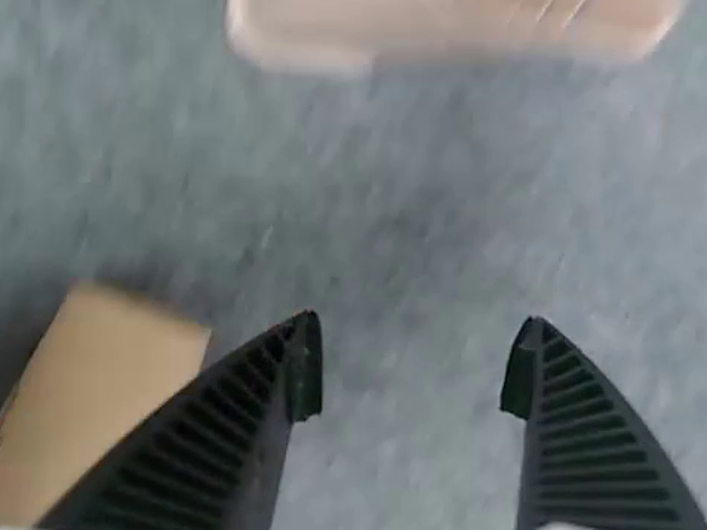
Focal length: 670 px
How far apart, point to point, are the spot at 18,361 and the spot at 507,173 (cm)? Leave out the unit. Answer: 23.6
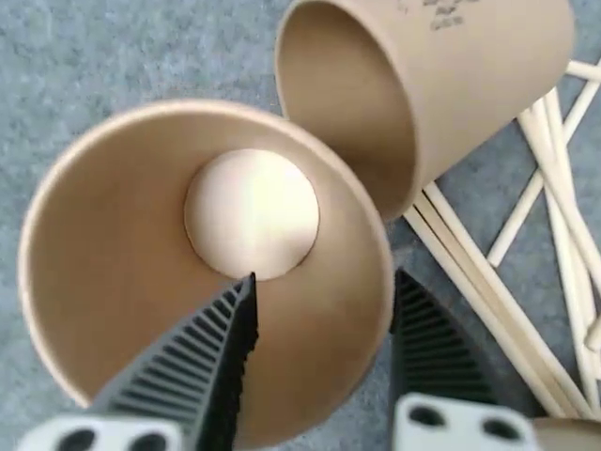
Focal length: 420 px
How far apart, point to point, are the spot at 598,244 and the spot at 340,119 (cm)? Leave out the unit. Answer: 12.7
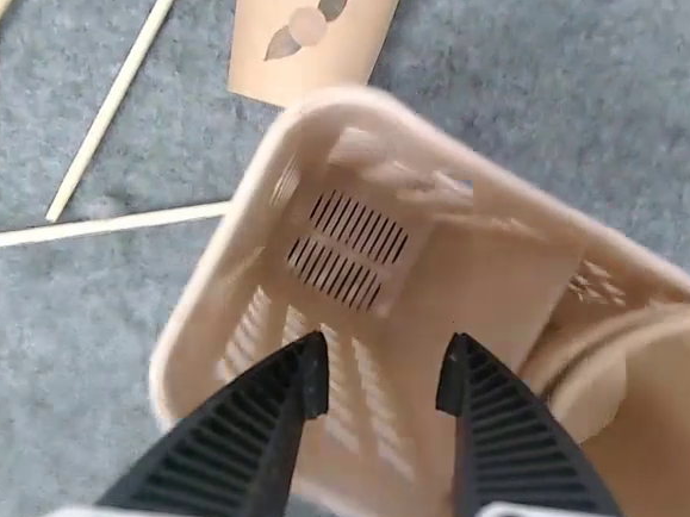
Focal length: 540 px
How far apart, point to point, are the spot at 514,454 and the spot at 437,104 (cm)? Leave out the unit. Answer: 19.9
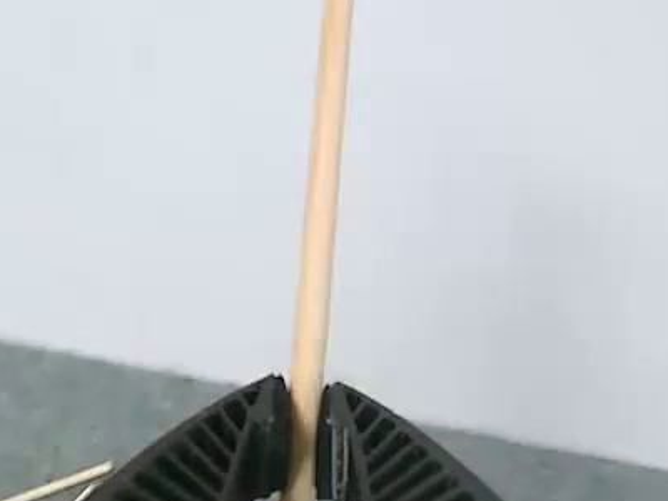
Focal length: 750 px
How far apart, point to point, are the plain white wall at 610,159 and the spot at 306,324 (cm)? Leave out the unit. Answer: 33.1
